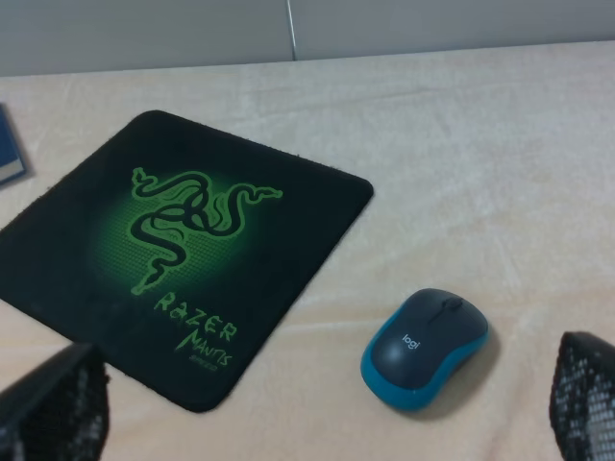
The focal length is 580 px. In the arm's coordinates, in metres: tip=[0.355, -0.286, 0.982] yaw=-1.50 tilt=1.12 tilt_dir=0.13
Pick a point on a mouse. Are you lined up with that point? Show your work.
Mouse: pixel (427, 349)
Spot straight below the gripper: below the picture
Error right in the picture ~ 0.046 m
Error up in the picture ~ 0.131 m
Picture right, in the arm's axes = (cos(yaw), sin(yaw)) = (cos(-1.50), sin(-1.50)) = (0.071, -0.997)
Picture up, in the arm's axes = (-sin(yaw), cos(yaw)) = (0.997, 0.071)
Move = error right * picture right + error up * picture up = 0.046 * (0.071, -0.997) + 0.131 * (0.997, 0.071) = (0.134, -0.037) m
Target = tip + move = (0.355, -0.286) + (0.134, -0.037) = (0.489, -0.323) m
Distance to move = sqrt(0.134**2 + (-0.037)**2) = 0.139 m
Lined up (within 0.02 m)? 0.139 >= 0.02, so no
